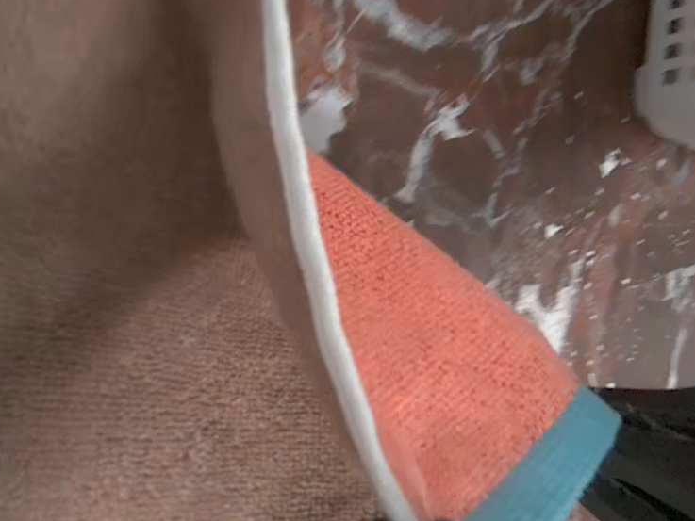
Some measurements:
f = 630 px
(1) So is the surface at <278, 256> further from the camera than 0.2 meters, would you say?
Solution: no
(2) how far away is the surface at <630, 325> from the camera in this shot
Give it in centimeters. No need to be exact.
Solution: It's 30 centimeters away.
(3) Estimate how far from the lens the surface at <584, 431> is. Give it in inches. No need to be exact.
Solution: Its depth is about 5 inches.
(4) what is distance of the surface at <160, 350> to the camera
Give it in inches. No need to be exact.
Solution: Its depth is about 5 inches.
